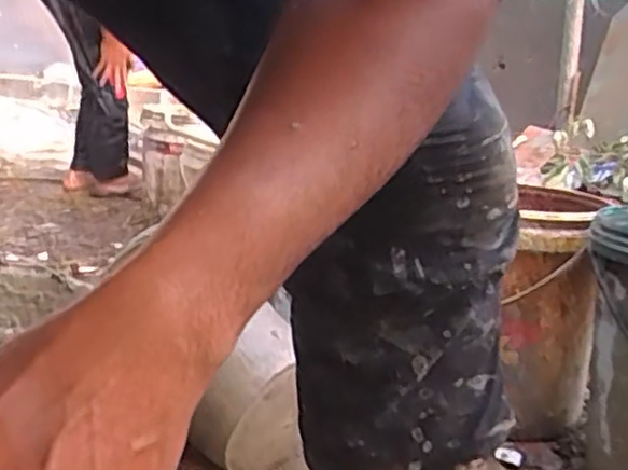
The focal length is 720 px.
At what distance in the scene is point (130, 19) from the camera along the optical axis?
0.470m

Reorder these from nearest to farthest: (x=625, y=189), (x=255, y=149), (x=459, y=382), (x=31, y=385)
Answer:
1. (x=31, y=385)
2. (x=255, y=149)
3. (x=459, y=382)
4. (x=625, y=189)

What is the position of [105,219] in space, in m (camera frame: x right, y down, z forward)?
(-0.664, -0.053, 2.282)

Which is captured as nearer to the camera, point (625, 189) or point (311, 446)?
point (311, 446)

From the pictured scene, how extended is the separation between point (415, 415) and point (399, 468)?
3.6 cm

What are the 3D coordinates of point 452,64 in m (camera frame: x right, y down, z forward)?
(0.064, -0.079, 0.329)

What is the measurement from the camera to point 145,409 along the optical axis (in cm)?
27.0

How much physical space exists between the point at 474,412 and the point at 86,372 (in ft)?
0.873

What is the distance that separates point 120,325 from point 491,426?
278 millimetres

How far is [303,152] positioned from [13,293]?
3.086 feet

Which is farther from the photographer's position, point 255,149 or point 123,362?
point 255,149

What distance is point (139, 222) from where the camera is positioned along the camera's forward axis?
230.0cm

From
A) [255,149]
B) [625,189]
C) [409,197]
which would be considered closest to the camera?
[255,149]

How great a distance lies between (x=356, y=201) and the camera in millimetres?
322

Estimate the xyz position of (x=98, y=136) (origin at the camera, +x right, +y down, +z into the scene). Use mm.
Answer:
(-759, -349, 2500)

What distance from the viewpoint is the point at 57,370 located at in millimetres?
262

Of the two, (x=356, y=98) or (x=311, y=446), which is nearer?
(x=356, y=98)

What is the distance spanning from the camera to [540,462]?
1.108 meters

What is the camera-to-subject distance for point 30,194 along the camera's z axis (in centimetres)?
245.7

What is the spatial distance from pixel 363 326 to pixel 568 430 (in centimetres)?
86.5

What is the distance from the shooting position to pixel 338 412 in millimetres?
451

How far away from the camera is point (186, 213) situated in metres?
0.288

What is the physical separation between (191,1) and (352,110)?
189 millimetres
